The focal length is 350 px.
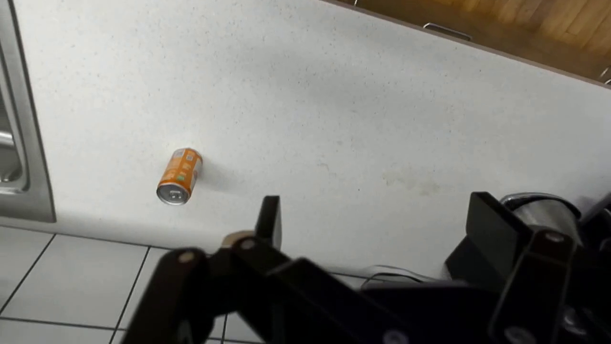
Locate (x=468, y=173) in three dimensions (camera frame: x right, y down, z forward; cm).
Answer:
(33.7, 1.2, 73.3)

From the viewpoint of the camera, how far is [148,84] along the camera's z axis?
0.585 m

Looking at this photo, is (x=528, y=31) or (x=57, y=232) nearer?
(x=57, y=232)

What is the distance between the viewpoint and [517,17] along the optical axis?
4.945 feet

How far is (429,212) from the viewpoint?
31.40 inches

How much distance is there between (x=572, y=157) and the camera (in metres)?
0.719

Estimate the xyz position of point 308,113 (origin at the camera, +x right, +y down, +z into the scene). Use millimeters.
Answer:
(-1, -98, 630)

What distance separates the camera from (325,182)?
28.66 inches

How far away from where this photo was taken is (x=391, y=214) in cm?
79.6

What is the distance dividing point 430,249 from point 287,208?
38.9cm

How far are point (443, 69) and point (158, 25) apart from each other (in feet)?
1.524

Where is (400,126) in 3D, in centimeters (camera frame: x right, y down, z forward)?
(17.3, -7.8, 65.6)

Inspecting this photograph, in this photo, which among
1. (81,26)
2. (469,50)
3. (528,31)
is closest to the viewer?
(81,26)

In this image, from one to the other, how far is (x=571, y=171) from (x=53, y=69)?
100.2cm

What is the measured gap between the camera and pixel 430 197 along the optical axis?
76.8 cm

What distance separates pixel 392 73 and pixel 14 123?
2.197ft

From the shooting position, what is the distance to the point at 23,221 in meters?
0.762

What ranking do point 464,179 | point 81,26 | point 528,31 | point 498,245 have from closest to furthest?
point 498,245, point 81,26, point 464,179, point 528,31

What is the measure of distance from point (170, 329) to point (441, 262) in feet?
3.090

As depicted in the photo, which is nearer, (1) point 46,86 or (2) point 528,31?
(1) point 46,86

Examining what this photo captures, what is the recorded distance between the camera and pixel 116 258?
782mm

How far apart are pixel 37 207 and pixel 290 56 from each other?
0.630 metres

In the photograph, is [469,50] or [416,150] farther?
[416,150]
